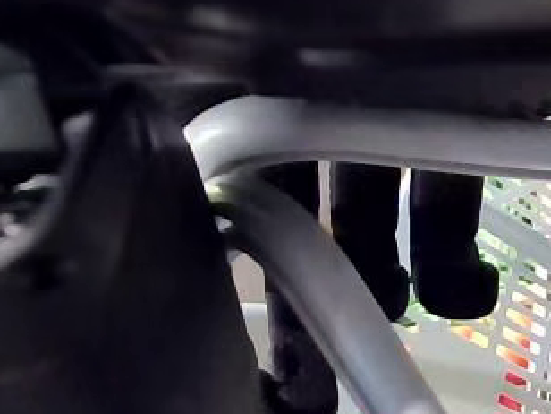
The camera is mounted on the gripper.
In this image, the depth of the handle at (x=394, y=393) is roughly 79 millimetres.
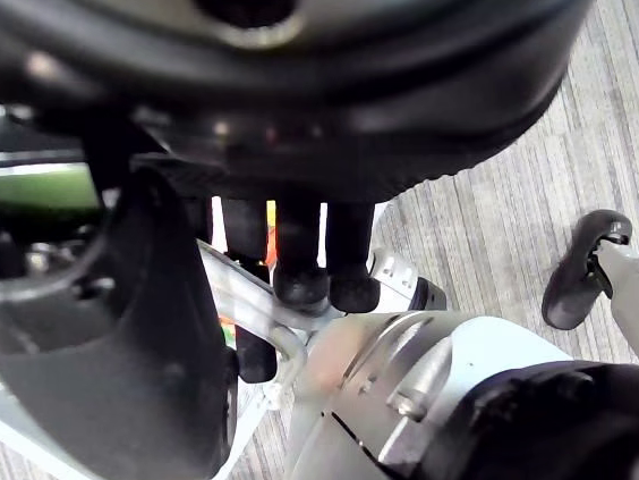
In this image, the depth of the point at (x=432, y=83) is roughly 47 millimetres.
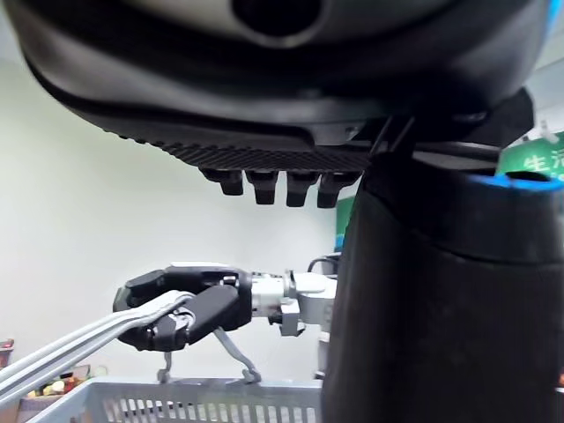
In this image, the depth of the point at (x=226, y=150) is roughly 80 millimetres.
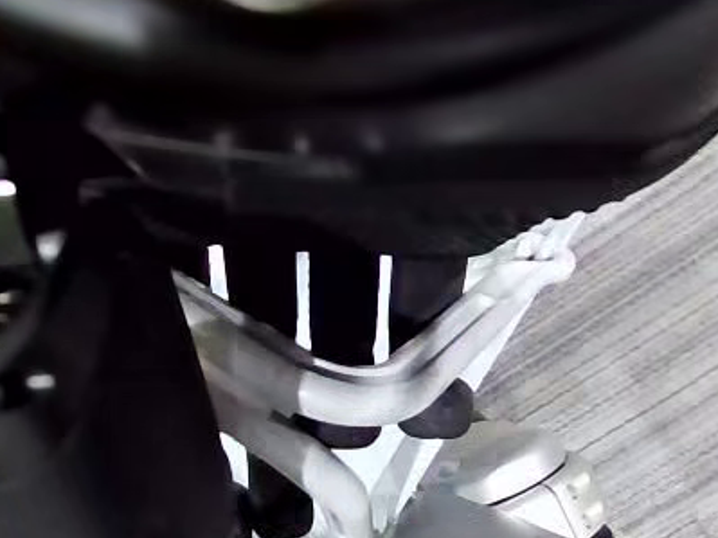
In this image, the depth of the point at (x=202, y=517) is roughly 61 millimetres.
